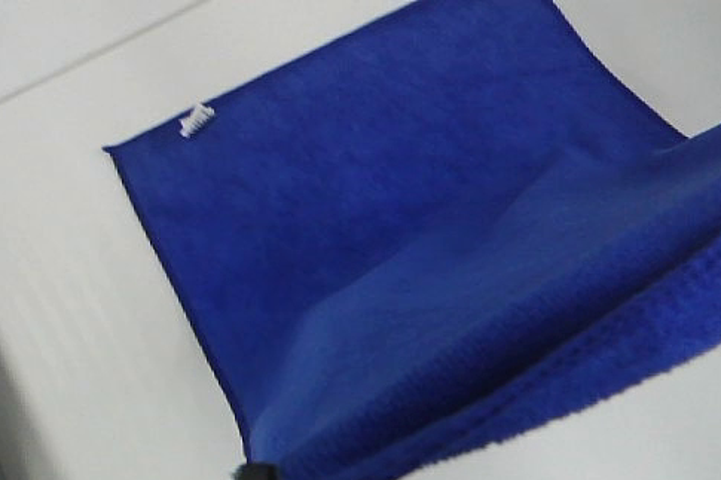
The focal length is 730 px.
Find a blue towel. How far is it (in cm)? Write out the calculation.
Location: (433, 238)
Endpoints: (204, 349), (672, 128)
Span in pixels = sqrt((672 - 204)**2 + (349 - 128)**2) = 518 px
True span ~ 35.2 cm
Depth = focal length * true span / span in pixels = 730 * 35.2 / 518 = 49.6 cm
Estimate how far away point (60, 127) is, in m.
0.552
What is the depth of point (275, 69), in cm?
54.7
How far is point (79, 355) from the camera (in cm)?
50.4
